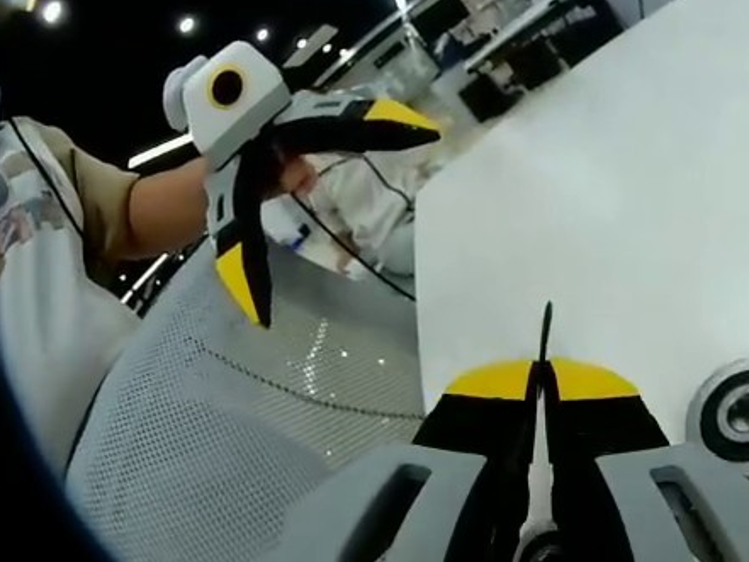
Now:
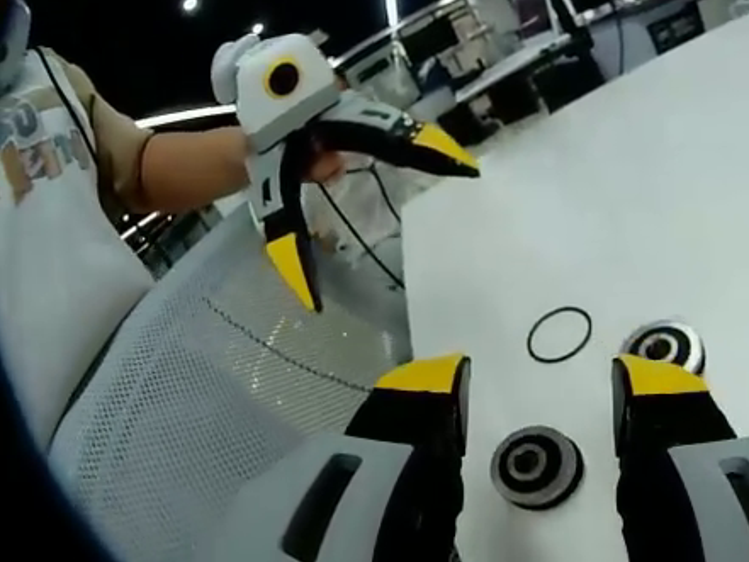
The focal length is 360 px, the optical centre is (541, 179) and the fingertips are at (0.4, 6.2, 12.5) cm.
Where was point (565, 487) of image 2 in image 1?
out of view
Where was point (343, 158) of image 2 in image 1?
[311, 162]
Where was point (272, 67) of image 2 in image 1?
[213, 78]
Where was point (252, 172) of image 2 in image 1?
[210, 192]
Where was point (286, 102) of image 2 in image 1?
[234, 112]
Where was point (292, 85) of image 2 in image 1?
[238, 93]
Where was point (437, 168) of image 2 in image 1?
[398, 143]
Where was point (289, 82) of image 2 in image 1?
[234, 90]
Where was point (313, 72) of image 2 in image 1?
[258, 75]
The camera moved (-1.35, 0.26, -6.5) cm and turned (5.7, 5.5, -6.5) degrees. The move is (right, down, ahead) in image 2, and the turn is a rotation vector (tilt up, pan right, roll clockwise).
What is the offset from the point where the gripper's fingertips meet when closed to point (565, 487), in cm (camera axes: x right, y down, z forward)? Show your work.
In image 1: out of view, so can't triangulate
Depth by eye ≈ 10.8 cm
Right of the camera ≈ 1.0 cm
Down from the camera ≈ 12.8 cm
Offset = (right, down, depth) - fingertips = (1.0, 12.8, 10.8) - (0.4, 6.2, 12.5) = (0.6, 6.6, -1.7) cm
Would closing now pinch that exact spot? no
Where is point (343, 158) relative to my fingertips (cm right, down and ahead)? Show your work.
In image 1: (311, 162)
Lens distortion: too large to triangulate
Depth by eye ≈ 26.7 cm
Right of the camera ≈ -16.4 cm
Down from the camera ≈ -1.7 cm
Offset = (right, down, depth) - fingertips = (-16.4, -1.7, 26.7) - (0.4, 6.2, 12.5) = (-16.8, -7.9, 14.2) cm
Would closing now pinch that exact spot? no
